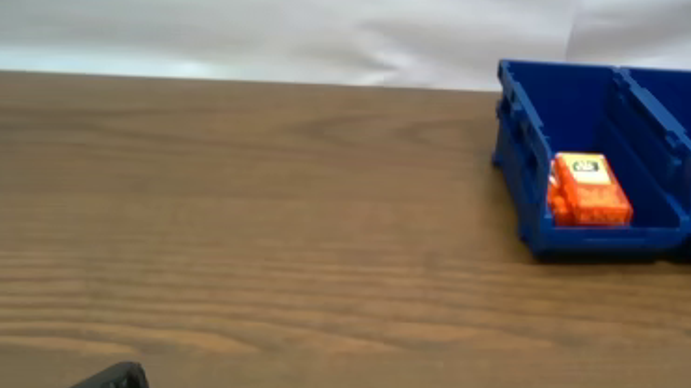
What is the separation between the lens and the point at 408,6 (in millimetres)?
570

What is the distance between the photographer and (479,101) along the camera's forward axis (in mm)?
598

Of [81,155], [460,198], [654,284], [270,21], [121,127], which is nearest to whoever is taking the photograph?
[654,284]

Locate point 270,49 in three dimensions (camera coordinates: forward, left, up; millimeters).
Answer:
(607, 71, 142)

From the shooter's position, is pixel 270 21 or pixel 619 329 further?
pixel 270 21

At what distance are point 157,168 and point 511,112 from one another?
27.0 centimetres

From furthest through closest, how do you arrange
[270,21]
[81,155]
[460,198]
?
[270,21] → [81,155] → [460,198]

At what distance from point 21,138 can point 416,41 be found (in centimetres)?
34.9

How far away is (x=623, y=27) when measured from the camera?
559 mm

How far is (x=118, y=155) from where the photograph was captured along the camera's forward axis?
497 mm

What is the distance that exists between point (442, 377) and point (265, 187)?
210 mm

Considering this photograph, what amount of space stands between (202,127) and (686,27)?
47.2cm

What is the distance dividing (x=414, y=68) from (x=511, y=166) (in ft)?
0.66

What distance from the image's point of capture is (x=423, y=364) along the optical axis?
31.8 centimetres

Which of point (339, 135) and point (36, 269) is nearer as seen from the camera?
point (36, 269)

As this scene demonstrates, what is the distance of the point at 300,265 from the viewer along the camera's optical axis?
387 millimetres

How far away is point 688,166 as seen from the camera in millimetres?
354

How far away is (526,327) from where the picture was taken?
34.0 centimetres

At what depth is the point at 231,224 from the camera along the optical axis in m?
0.42

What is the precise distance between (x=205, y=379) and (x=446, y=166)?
260 millimetres

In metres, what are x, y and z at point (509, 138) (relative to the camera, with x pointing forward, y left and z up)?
(0.439, -0.123, 0.041)

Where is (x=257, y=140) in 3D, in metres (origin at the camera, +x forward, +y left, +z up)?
(0.523, 0.071, 0.045)
